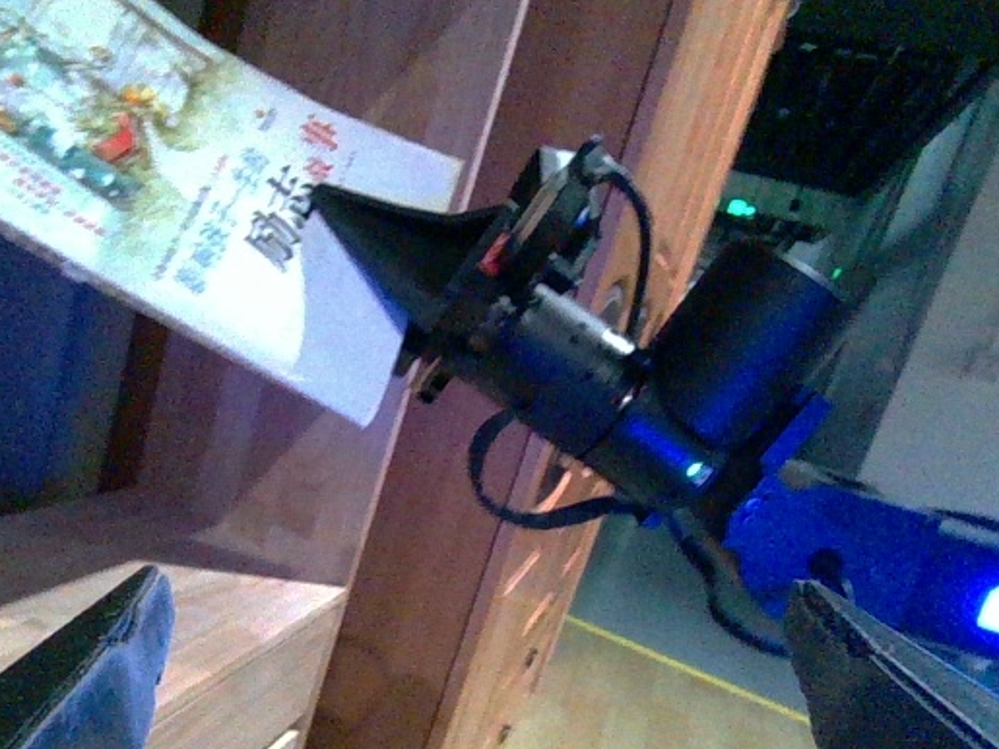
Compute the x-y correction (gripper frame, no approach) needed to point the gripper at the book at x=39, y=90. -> 158 mm to the left, 36 mm up
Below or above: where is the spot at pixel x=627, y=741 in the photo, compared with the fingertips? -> below
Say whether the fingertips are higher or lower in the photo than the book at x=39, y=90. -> lower
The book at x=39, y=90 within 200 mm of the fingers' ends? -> nope
